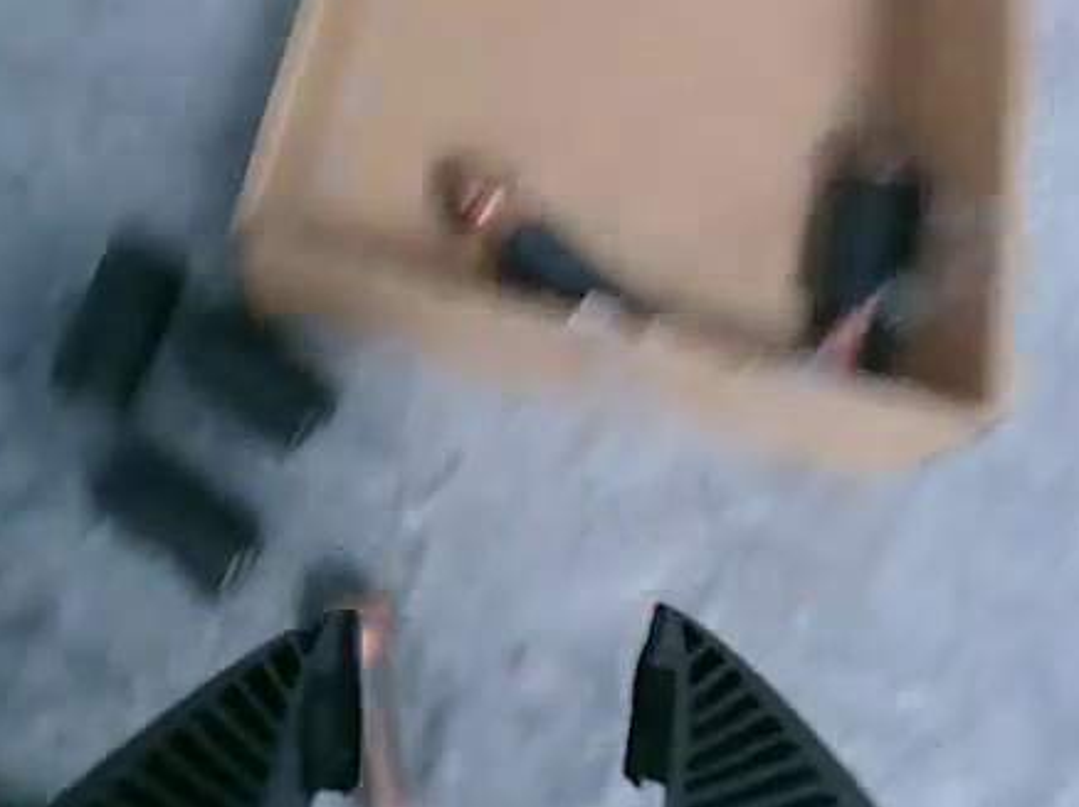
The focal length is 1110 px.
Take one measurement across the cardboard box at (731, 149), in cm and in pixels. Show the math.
Physical span ≈ 15.6 cm
Endpoints: (260, 136), (1020, 158)
Apparent span = √((1020 - 260)² + (158 - 136)²) = 760 px
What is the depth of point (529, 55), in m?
0.284
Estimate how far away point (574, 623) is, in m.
0.241
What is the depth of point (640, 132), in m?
0.281
